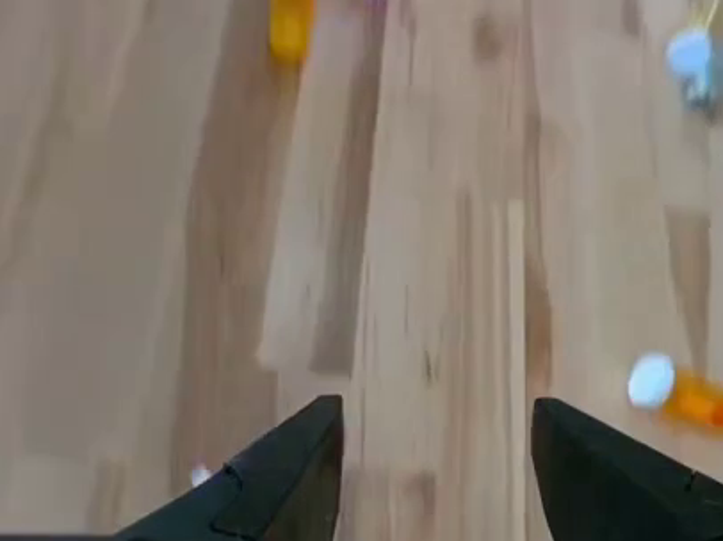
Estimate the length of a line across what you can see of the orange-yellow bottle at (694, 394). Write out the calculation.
Physical size ≈ 2.4 cm
Opposite edges: (686, 421), (701, 377)
Apparent size = √((701 − 686)² + (421 − 377)²) = 46 px
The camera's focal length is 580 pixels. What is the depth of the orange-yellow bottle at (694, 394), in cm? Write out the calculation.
Distance = focal length × physical size / apparent size = 580 × 2.4 / 46 = 30.3 cm
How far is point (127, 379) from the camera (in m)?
0.25
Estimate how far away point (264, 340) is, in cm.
27.0
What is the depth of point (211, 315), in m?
0.27
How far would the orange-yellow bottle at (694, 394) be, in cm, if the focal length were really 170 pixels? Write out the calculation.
Distance = focal length × physical size / apparent size = 170 × 2.4 / 46 = 8.9 cm
